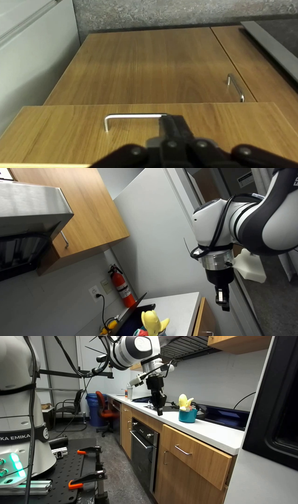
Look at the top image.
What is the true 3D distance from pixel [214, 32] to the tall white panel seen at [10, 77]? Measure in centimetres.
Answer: Around 67.5 centimetres.
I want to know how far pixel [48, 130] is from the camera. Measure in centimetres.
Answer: Around 40.2 centimetres.
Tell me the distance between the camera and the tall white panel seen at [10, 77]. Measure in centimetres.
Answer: Around 56.4 centimetres.
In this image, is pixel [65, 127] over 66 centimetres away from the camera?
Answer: No.
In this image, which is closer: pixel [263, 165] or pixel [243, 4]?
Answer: Pixel [263, 165].
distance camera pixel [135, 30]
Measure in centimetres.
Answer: Around 110.9 centimetres.
